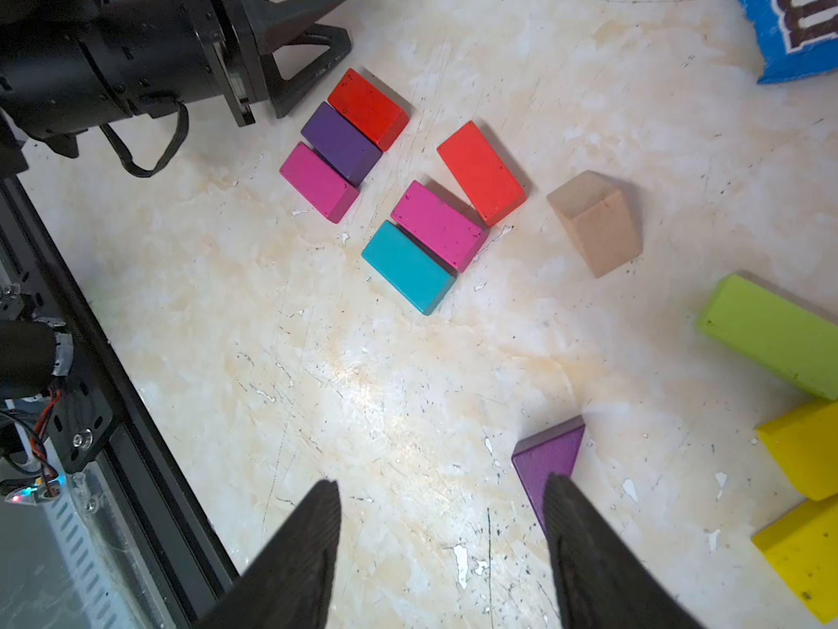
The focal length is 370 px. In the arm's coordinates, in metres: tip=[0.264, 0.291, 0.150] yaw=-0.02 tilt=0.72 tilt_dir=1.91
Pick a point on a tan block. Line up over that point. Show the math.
Tan block: pixel (592, 208)
Going straight down, the gripper lands at: (506, 425)
Error right in the picture ≈ 0.052 m
Error up in the picture ≈ 0.110 m
Picture right, in the arm's axes = (cos(yaw), sin(yaw)) = (cos(-0.02), sin(-0.02)) = (1.000, -0.020)
Picture up, in the arm's axes = (-sin(yaw), cos(yaw)) = (0.020, 1.000)
Move = error right · picture right + error up · picture up = 0.052 · (1.000, -0.020) + 0.110 · (0.020, 1.000) = (0.054, 0.109) m
New position = tip + move = (0.264, 0.291) + (0.054, 0.109) = (0.318, 0.400) m
Length of the move = √(0.054² + 0.109²) = 0.122 m
Lined up already (within 0.02 m)? 0.122 ≥ 0.02, so no
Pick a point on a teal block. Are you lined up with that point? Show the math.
Teal block: pixel (417, 277)
Going straight down, the gripper lands at: (506, 425)
Error right in the picture ≈ -0.053 m
Error up in the picture ≈ 0.084 m
Picture right, in the arm's axes = (cos(yaw), sin(yaw)) = (cos(-0.02), sin(-0.02)) = (1.000, -0.020)
Picture up, in the arm's axes = (-sin(yaw), cos(yaw)) = (0.020, 1.000)
Move = error right · picture right + error up · picture up = -0.053 · (1.000, -0.020) + 0.084 · (0.020, 1.000) = (-0.051, 0.085) m
New position = tip + move = (0.264, 0.291) + (-0.051, 0.085) = (0.213, 0.376) m
Length of the move = √((-0.051)² + 0.085²) = 0.099 m
Lined up (within 0.02 m)? 0.099 ≥ 0.02, so no
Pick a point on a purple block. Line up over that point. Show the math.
Purple block: pixel (341, 144)
Going straight down, the gripper lands at: (506, 425)
Error right in the picture ≈ -0.113 m
Error up in the picture ≈ 0.179 m
Picture right, in the arm's axes = (cos(yaw), sin(yaw)) = (cos(-0.02), sin(-0.02)) = (1.000, -0.020)
Picture up, in the arm's axes = (-sin(yaw), cos(yaw)) = (0.020, 1.000)
Move = error right · picture right + error up · picture up = -0.113 · (1.000, -0.020) + 0.179 · (0.020, 1.000) = (-0.109, 0.181) m
New position = tip + move = (0.264, 0.291) + (-0.109, 0.181) = (0.155, 0.472) m
Length of the move = √((-0.109)² + 0.181²) = 0.211 m
Lined up already (within 0.02 m)? 0.211 ≥ 0.02, so no
